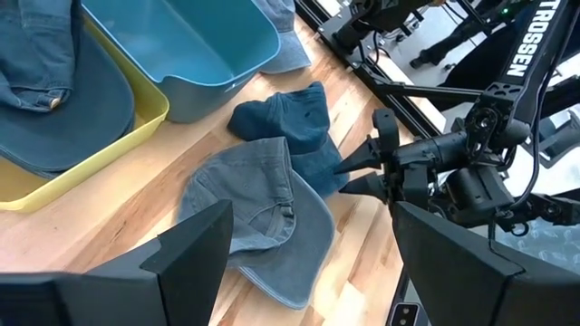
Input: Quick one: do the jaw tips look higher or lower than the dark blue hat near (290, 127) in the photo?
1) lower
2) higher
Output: 1
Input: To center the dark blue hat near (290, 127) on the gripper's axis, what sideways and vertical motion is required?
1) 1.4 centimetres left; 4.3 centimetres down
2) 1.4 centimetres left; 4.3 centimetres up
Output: 1
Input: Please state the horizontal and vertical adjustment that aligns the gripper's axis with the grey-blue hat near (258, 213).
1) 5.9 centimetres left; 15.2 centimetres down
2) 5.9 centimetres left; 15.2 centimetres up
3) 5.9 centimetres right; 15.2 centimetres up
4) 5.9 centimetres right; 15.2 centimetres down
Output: 1
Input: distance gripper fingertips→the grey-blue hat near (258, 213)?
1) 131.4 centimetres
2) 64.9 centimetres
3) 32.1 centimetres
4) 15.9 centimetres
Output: 3
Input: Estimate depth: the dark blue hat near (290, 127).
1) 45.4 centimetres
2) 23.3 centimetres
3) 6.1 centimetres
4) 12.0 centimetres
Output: 1
